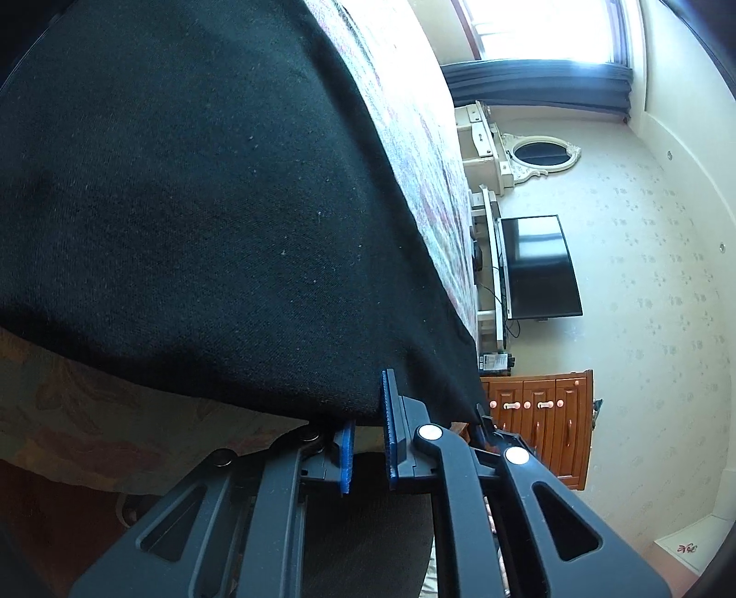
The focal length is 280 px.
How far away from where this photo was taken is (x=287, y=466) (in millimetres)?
69

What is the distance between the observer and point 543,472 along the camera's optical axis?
5.8 centimetres

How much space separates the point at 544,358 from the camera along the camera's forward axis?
1636 millimetres

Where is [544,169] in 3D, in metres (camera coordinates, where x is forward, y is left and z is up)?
(2.101, -1.711, 1.341)

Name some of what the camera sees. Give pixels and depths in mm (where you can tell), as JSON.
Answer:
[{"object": "wooden cabinet", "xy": [543, 414], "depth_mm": 1188}, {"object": "black pants", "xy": [207, 207]}, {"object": "television", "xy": [538, 267], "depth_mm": 1655}, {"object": "floral bedspread", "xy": [414, 137], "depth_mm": 352}, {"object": "oval mirror", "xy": [543, 153]}]

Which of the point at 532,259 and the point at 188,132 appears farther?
the point at 532,259

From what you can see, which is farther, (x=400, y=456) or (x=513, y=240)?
(x=513, y=240)

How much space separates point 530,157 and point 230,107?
3.134 meters

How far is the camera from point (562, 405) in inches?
45.09

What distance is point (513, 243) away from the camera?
1.820 m

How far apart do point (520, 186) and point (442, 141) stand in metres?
2.128

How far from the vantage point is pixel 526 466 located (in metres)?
0.062

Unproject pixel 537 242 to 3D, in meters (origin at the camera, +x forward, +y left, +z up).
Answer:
(1.729, -1.218, 0.463)

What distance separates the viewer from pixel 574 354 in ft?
5.043

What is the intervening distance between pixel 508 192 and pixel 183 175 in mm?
2744

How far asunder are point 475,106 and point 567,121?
4.045 ft

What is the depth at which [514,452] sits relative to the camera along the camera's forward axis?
0.223ft

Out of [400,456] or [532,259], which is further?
[532,259]
